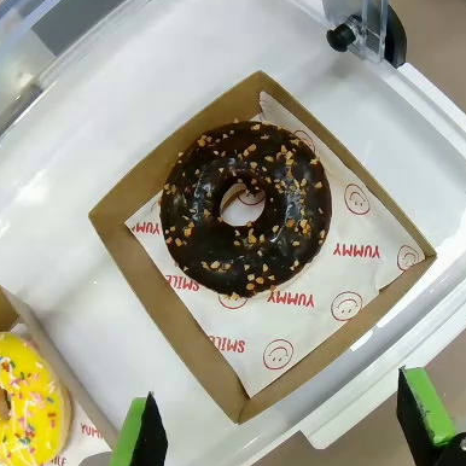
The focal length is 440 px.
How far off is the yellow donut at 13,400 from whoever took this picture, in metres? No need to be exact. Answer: Estimated at 0.22 metres.
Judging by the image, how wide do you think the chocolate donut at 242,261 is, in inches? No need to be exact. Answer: Best guess: 4 inches.
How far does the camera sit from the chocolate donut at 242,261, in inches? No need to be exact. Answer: 8 inches.
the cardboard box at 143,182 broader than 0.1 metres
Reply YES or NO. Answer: YES.
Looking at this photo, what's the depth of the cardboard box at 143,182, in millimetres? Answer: About 247 millimetres from the camera.
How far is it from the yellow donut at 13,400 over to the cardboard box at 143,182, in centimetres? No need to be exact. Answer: 15 centimetres
